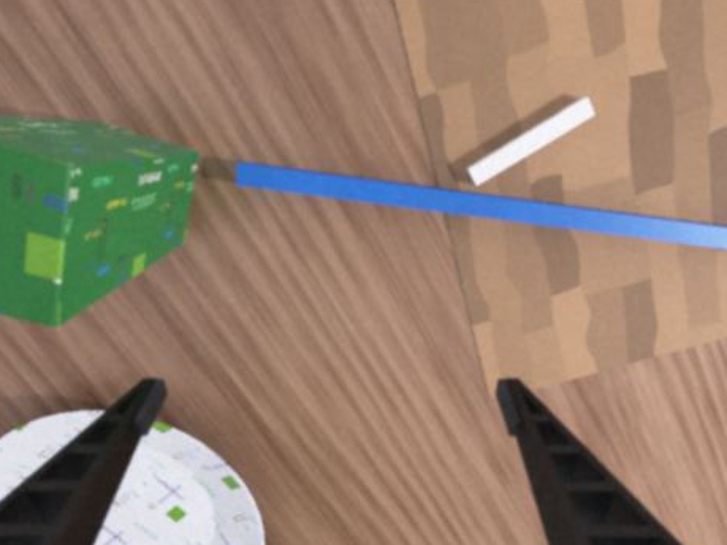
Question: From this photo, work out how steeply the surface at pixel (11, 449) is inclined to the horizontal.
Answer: about 31°

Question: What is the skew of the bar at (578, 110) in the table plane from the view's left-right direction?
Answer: about 31°

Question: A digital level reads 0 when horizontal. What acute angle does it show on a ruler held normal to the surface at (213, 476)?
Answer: about 60°

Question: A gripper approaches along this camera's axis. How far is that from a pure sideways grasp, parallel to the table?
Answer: about 75°

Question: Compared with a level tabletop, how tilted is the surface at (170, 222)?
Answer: about 90°

